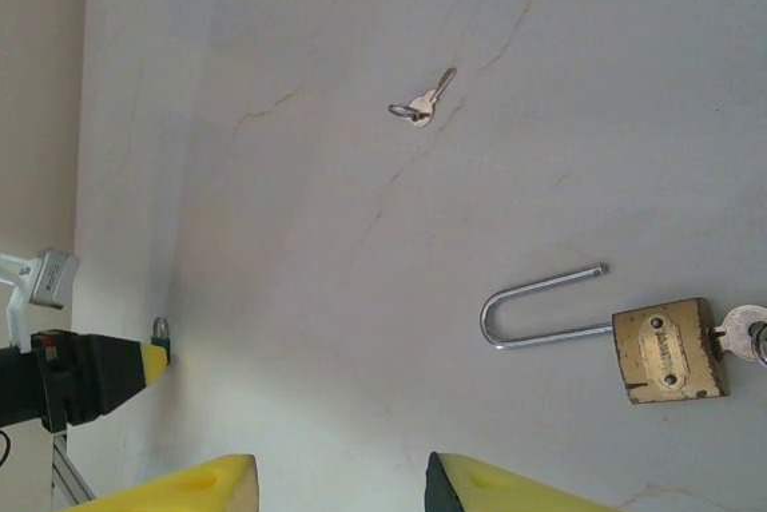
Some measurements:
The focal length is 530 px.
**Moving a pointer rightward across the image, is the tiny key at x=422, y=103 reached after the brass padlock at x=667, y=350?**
no

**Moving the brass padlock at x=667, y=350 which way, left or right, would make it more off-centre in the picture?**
right

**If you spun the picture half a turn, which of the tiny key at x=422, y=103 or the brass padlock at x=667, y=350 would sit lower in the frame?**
the tiny key

